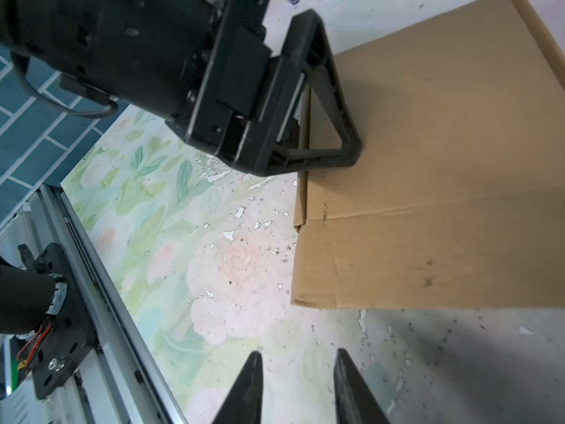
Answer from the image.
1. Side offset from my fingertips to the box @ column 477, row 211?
3.6 inches to the right.
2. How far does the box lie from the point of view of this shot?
Roughly 4.7 inches.
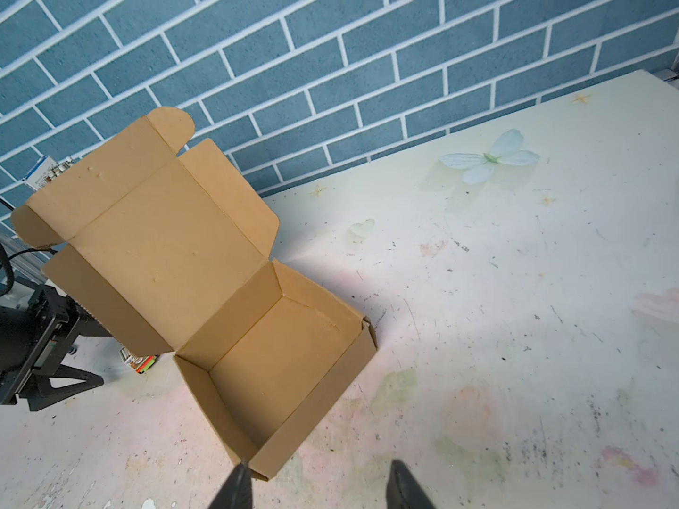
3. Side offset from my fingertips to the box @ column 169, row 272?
6.1 inches to the left.
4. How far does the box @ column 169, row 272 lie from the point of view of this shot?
Roughly 13.9 inches.
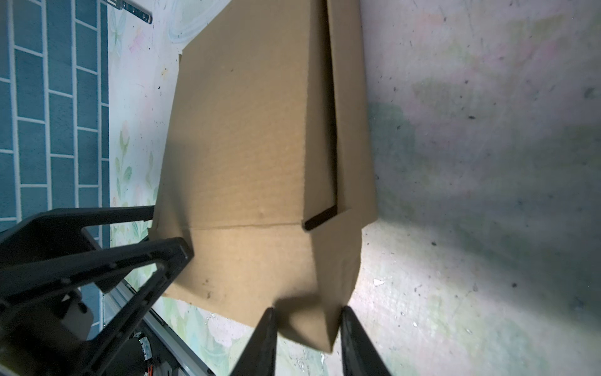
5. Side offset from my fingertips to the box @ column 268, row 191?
0.6 inches to the left.
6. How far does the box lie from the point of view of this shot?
Roughly 3.7 inches.
